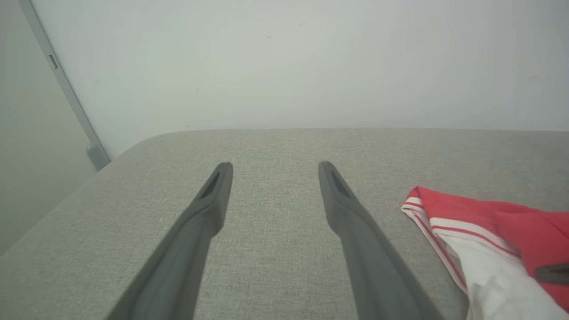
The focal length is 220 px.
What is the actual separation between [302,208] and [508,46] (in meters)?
0.62

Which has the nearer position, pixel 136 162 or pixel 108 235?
pixel 108 235

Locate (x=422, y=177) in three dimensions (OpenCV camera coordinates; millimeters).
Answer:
(181, 33, 282)

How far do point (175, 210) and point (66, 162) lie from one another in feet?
2.14

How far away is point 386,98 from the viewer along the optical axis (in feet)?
1.84

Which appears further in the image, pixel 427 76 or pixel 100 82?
pixel 100 82

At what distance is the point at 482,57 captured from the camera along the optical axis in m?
0.49

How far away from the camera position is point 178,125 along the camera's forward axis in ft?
2.21

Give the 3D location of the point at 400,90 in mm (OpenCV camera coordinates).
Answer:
(296, -158, 548)

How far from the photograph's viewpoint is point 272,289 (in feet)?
0.59

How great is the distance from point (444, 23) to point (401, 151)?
1.142 ft

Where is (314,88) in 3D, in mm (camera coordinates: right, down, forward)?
(77, -166, 568)

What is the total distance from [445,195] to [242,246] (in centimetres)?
21.9

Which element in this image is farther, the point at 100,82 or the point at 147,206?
the point at 100,82

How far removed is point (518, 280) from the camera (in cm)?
14.6

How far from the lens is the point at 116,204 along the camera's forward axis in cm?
28.2

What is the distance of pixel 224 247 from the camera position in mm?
213

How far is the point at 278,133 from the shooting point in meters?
0.44

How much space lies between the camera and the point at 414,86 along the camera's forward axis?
21.26 inches

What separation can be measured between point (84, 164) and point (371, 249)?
3.061 feet

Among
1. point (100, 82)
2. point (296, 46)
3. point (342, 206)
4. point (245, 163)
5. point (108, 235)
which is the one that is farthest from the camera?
point (100, 82)

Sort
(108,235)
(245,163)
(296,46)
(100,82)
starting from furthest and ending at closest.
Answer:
(100,82), (296,46), (245,163), (108,235)

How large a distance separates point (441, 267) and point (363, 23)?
0.49 metres
